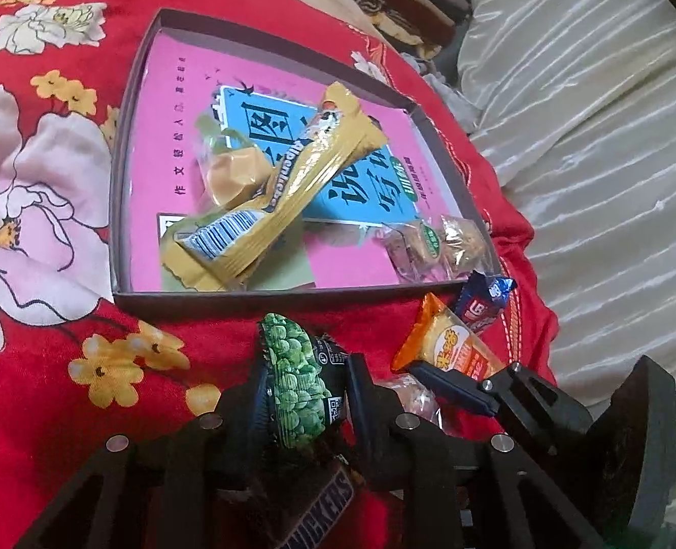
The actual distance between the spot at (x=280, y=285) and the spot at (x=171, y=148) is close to 3.7 inches.
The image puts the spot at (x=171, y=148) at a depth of 5.5 inches.
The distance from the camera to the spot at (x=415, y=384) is 6.7 inches.
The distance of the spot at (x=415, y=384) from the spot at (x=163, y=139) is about 7.8 inches.
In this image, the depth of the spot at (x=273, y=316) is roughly 4.4 inches.
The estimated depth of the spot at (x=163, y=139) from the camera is 5.4 inches.
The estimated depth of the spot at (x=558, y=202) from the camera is 49.3 inches.
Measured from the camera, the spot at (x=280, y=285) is 5.8 inches away.
